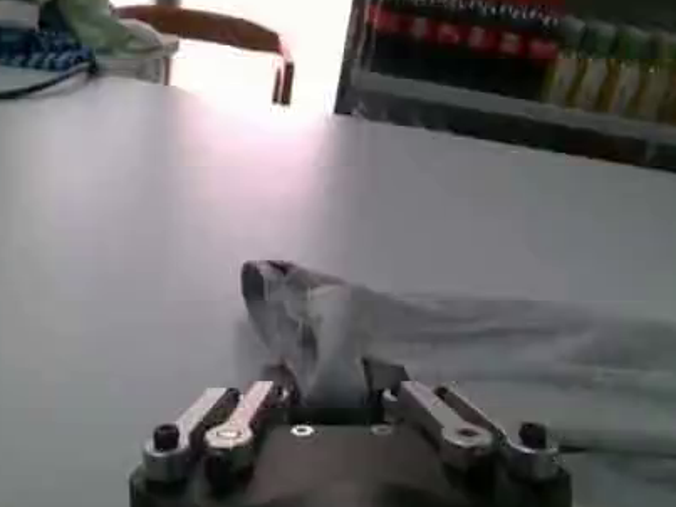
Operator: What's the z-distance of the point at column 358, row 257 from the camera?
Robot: I'd say 0.341 meters.
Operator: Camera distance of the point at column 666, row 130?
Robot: It's about 1.346 meters away.
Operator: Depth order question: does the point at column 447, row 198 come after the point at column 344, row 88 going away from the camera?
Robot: No
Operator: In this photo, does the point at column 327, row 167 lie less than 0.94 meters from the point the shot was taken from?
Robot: Yes
